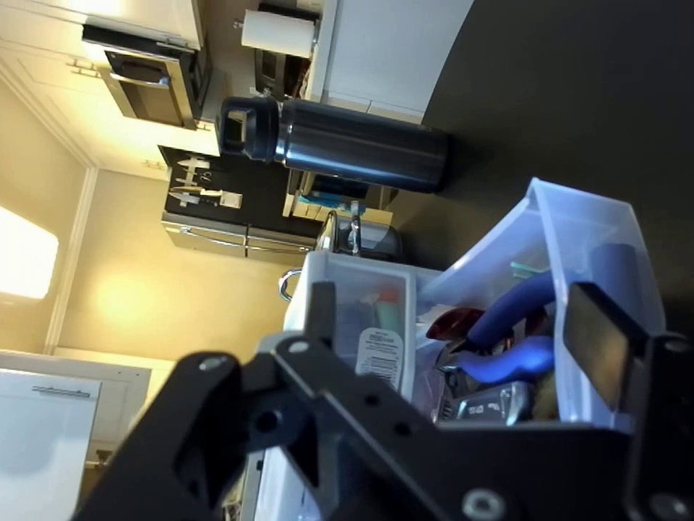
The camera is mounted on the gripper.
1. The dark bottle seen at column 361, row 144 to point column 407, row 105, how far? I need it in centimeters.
roughly 138.3 centimeters
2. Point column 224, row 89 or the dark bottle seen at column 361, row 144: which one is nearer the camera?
the dark bottle seen at column 361, row 144
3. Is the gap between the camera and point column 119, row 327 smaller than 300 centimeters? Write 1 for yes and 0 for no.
0
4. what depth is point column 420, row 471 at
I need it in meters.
roughly 0.075 meters
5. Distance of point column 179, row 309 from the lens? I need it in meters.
roughly 3.914 meters
